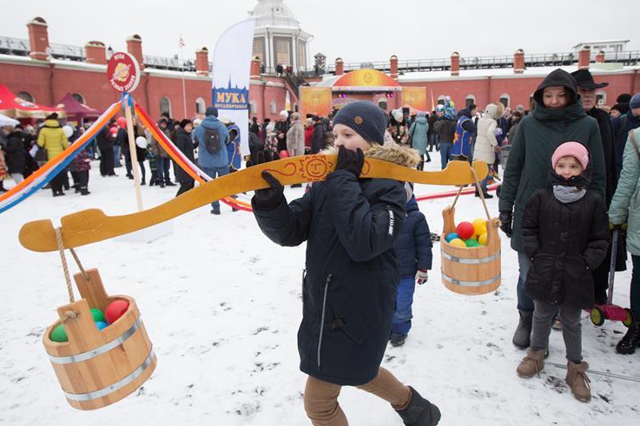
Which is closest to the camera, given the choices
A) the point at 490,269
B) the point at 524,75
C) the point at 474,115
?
the point at 490,269

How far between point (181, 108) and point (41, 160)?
2202 cm

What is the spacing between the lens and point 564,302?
2767 millimetres

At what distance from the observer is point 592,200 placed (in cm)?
270

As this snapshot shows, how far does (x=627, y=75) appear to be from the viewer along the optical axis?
3502cm

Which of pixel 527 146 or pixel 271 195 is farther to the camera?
pixel 527 146

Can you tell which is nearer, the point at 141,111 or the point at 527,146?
the point at 527,146

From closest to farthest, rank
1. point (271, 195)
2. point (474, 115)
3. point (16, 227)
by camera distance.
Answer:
1. point (271, 195)
2. point (16, 227)
3. point (474, 115)

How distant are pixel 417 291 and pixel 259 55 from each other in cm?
4402

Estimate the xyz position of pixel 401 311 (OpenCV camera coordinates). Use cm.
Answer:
(68, 83, 341)

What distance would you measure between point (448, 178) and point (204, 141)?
21.8ft

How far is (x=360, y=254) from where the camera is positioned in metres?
1.71

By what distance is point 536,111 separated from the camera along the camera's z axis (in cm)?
309

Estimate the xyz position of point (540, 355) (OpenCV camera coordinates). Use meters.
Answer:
(1.63, 1.05, 3.00)

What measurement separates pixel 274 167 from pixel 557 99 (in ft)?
7.61

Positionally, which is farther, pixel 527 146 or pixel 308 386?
pixel 527 146

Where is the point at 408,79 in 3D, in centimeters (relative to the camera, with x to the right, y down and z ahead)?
(871, -1312, 4013)

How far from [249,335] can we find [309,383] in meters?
1.84

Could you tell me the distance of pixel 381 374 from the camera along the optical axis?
2.10 meters

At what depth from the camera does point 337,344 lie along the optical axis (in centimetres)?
178

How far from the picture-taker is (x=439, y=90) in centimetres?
3909

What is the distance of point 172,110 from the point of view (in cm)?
3088

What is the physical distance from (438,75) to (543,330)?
40.5 m
